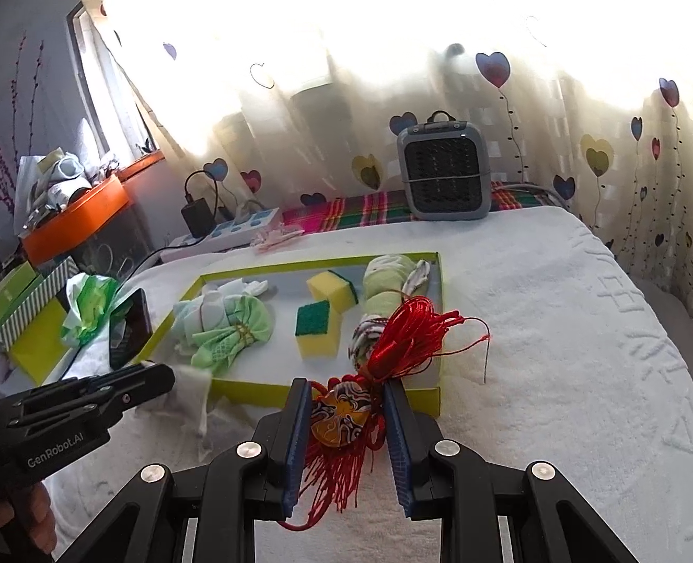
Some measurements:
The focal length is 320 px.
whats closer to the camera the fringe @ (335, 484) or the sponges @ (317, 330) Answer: The fringe is the nearer one.
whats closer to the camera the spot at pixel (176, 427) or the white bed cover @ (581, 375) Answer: The white bed cover @ (581, 375) is the nearer one.
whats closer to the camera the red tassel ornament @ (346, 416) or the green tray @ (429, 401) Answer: The red tassel ornament is the nearer one.
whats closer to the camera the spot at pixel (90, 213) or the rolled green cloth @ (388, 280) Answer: The rolled green cloth @ (388, 280) is the nearer one.
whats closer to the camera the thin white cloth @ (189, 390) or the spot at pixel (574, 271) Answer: The thin white cloth @ (189, 390) is the nearer one.
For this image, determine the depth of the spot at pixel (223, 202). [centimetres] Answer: The camera is 58.2 cm from the spot at pixel (223, 202).
